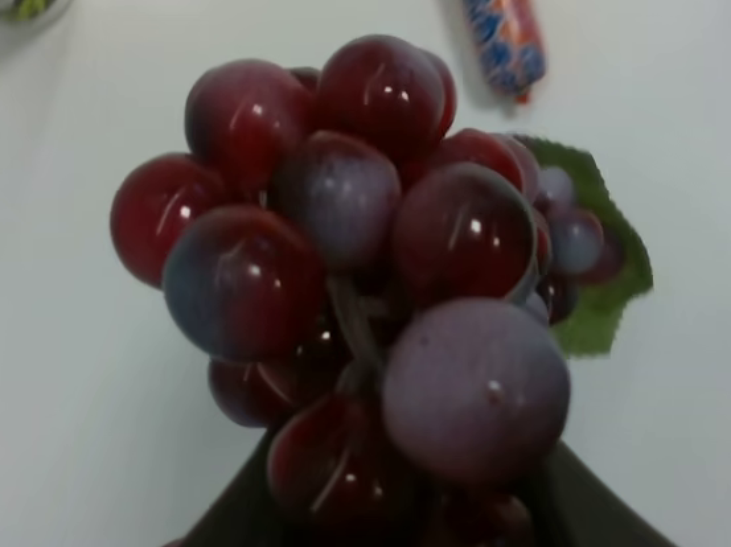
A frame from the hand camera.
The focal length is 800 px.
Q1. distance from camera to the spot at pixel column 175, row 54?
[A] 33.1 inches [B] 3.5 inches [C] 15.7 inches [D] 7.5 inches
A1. C

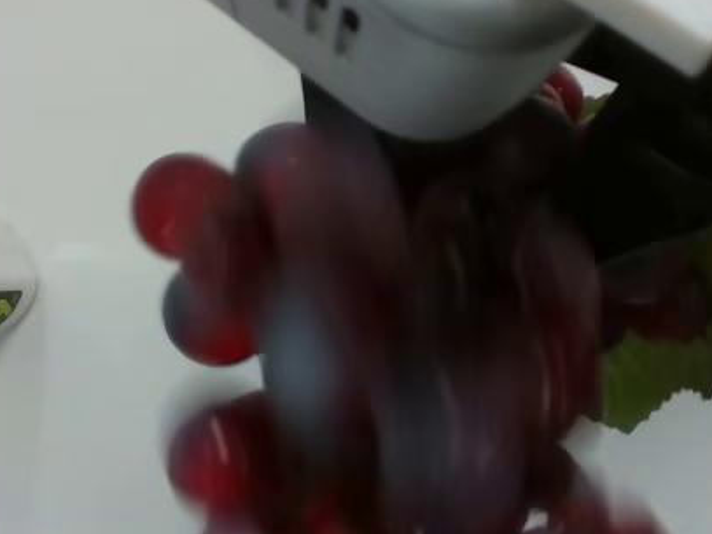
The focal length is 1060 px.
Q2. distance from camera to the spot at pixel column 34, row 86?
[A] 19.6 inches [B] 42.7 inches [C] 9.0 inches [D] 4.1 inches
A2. A

